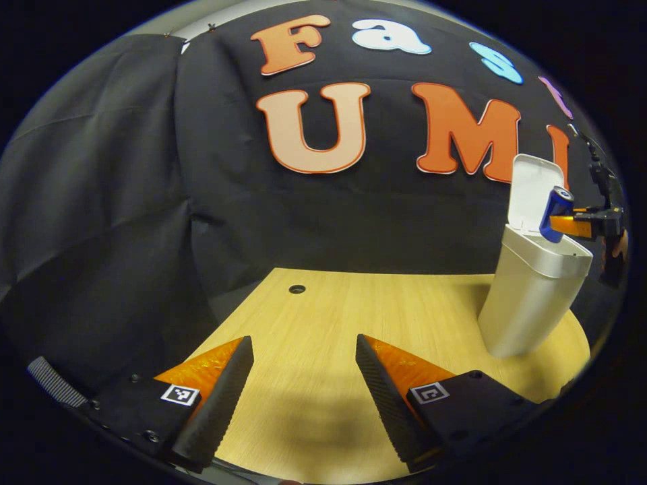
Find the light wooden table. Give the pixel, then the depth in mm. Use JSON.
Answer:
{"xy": [345, 316], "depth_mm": 441}

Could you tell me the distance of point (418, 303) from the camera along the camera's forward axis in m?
0.465

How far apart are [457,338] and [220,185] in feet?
2.284

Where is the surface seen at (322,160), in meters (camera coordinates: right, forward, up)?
(0.001, 0.463, 0.213)

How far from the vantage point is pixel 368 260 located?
21.92 inches

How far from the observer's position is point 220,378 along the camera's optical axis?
7.6 centimetres

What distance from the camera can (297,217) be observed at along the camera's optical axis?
53.7 cm

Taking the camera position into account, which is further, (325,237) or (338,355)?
(325,237)

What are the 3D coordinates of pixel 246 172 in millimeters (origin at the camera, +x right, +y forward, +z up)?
(-194, 499, 204)

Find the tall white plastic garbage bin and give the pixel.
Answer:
[530, 296]

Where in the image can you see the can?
(557,204)

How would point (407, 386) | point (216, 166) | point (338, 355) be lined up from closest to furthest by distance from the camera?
point (407, 386) < point (338, 355) < point (216, 166)

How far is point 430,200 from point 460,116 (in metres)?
0.263

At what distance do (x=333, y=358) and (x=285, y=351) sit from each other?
0.295 feet

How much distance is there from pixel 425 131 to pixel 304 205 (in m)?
0.362

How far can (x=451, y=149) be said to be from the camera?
39.6 centimetres

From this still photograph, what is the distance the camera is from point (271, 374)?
28.9 centimetres

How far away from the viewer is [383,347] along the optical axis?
4.54 inches

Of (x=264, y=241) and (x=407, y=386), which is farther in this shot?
(x=264, y=241)

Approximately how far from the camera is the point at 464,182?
423 mm
